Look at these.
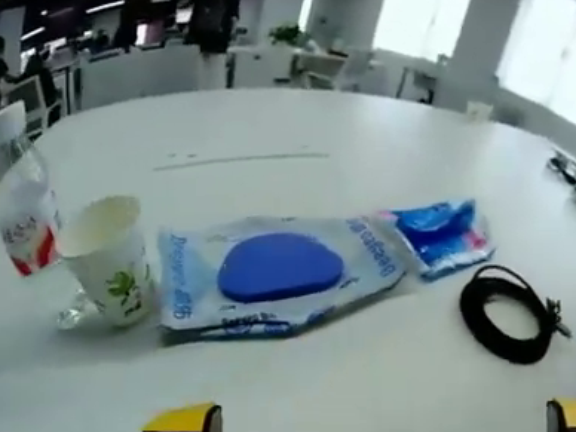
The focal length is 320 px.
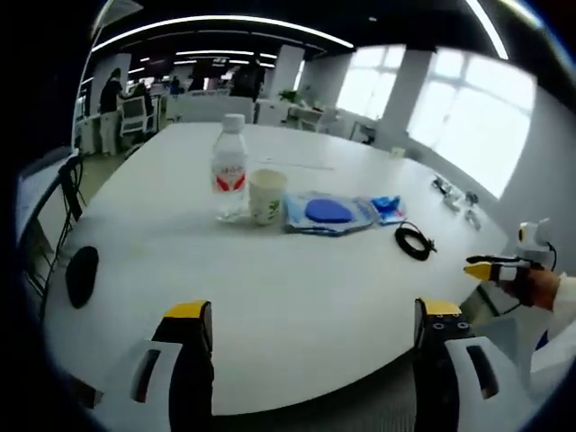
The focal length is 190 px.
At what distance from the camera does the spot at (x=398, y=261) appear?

35.2 centimetres

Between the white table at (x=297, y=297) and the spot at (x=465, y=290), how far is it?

41.1 centimetres

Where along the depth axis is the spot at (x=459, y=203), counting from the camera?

94.8 centimetres

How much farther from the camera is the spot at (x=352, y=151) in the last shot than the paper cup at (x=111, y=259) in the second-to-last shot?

82.9 centimetres

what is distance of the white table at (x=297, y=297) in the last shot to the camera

24.0 centimetres

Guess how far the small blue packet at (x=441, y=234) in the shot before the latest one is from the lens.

31.9 centimetres

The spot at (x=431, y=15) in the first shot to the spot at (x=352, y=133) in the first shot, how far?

341.3 centimetres

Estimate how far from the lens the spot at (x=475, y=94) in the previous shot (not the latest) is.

123.0 centimetres

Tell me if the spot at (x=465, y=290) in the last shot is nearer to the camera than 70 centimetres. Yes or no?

yes

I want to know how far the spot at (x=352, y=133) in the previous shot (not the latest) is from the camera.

64.9 centimetres

